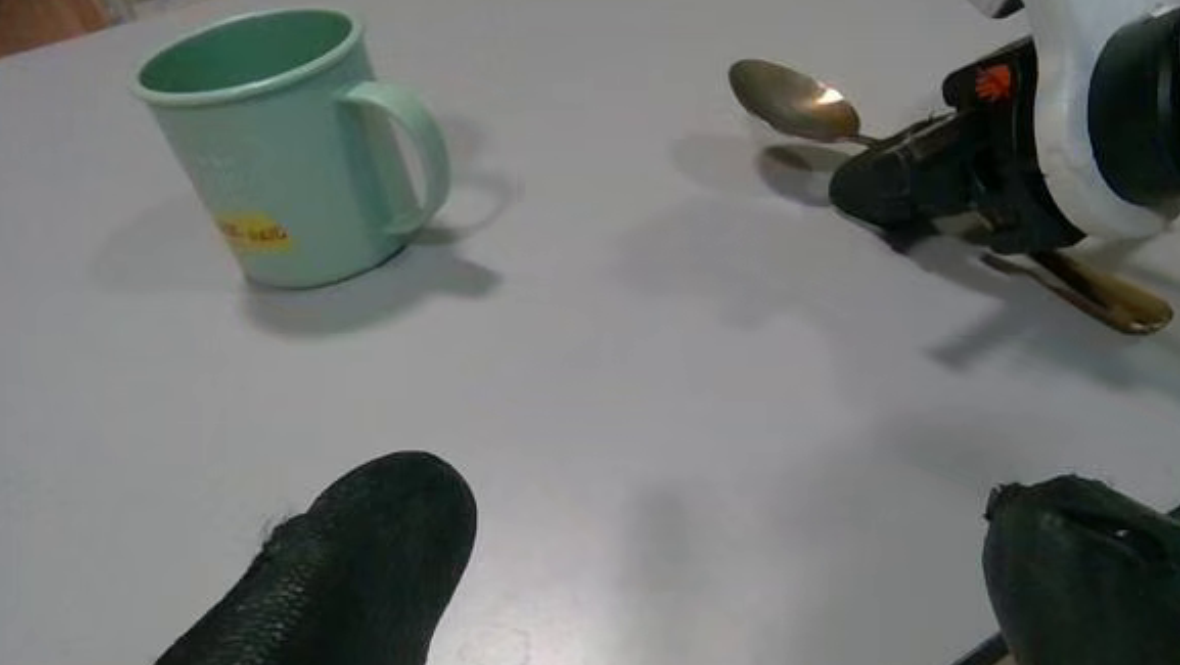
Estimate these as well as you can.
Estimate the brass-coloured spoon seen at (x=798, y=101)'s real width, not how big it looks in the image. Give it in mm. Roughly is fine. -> 26
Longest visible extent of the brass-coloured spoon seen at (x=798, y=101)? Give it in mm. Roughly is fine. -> 59
